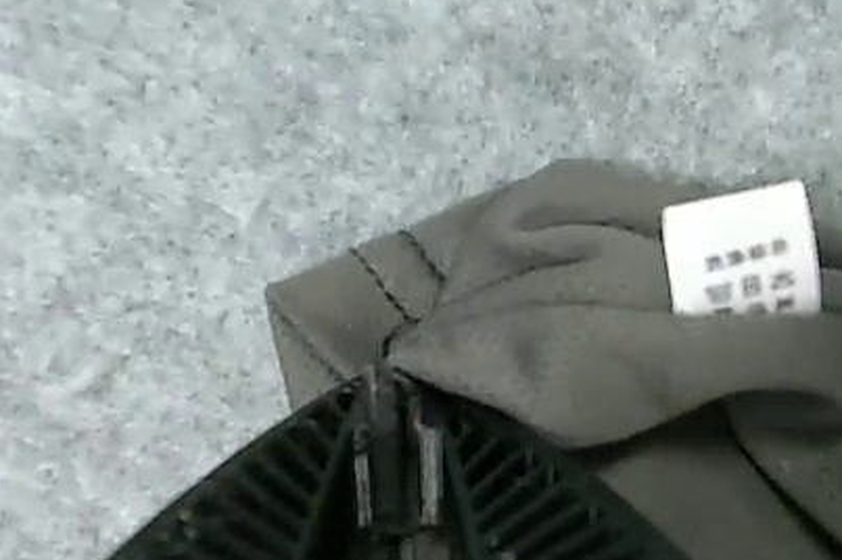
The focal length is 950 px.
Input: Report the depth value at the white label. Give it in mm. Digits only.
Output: 117
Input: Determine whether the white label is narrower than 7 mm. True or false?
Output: false
